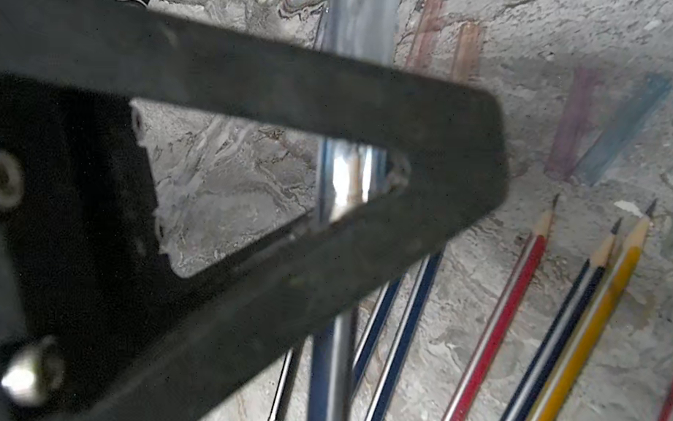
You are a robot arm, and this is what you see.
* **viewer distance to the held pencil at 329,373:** 82 mm
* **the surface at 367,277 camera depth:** 65 mm
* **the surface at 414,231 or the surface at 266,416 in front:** The surface at 414,231
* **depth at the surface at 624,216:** 196 mm
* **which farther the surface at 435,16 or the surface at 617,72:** The surface at 435,16
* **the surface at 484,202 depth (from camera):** 72 mm
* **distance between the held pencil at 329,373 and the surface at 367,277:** 25 mm
